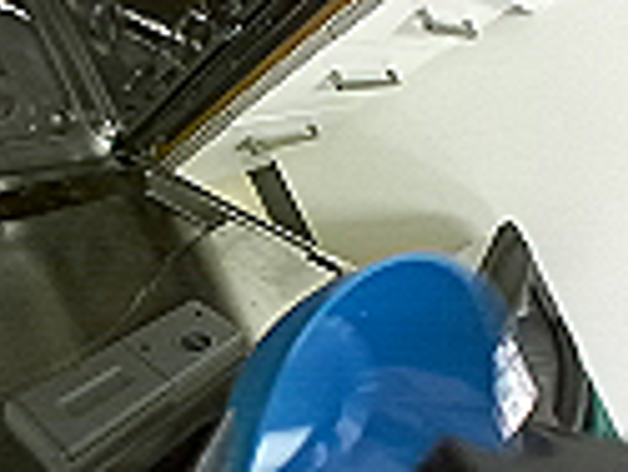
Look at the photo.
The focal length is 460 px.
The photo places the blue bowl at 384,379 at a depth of nine inches.
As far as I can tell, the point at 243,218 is twenty-eight inches from the camera.
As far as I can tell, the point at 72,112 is thirty-one inches from the camera.
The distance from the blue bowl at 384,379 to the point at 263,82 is twenty-four inches.
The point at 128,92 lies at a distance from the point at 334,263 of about twenty inches.
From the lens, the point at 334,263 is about twenty-five inches away.
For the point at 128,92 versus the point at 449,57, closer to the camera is the point at 128,92.
